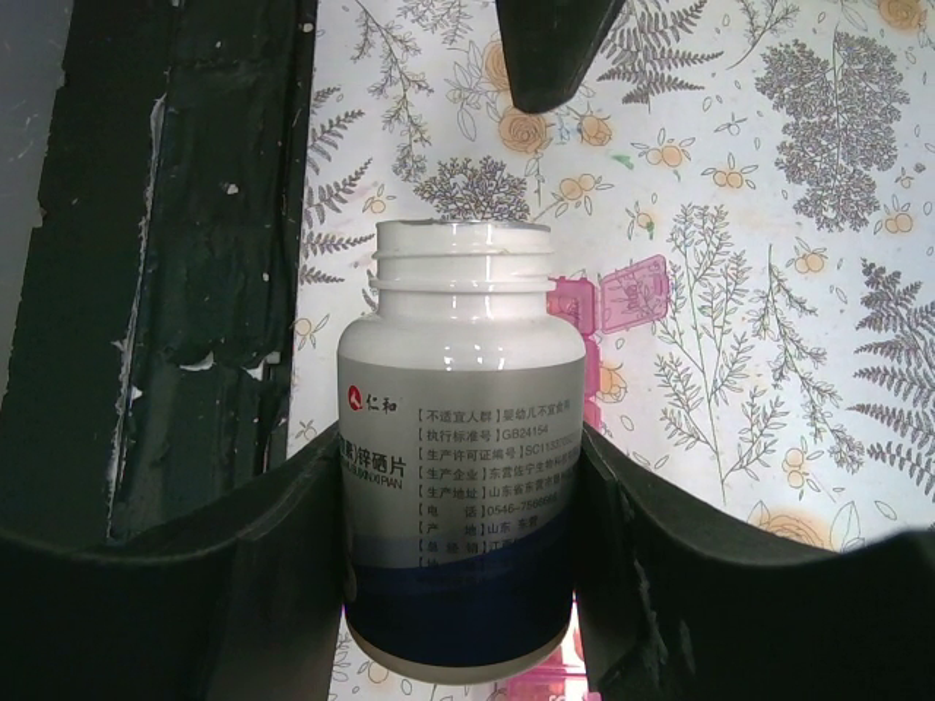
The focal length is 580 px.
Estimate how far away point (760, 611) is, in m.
0.050
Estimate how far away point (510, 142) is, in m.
0.308
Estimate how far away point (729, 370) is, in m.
0.286
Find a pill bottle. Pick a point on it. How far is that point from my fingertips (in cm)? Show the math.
Where the fingertips would meet: at (462, 430), depth ≈ 14.9 cm
Pill bottle: at (462, 376), depth ≈ 9.5 cm
Ahead = object depth − fingertip depth = 9.5 − 14.9 = -5.4 cm
Right of the fingertips ≈ 0.0 cm
Down from the fingertips ≈ -1.6 cm
Distance = √(ahead² + right² + down²) = √((-5.4)² + 0.0² + (-1.6)²) = 5.6 cm
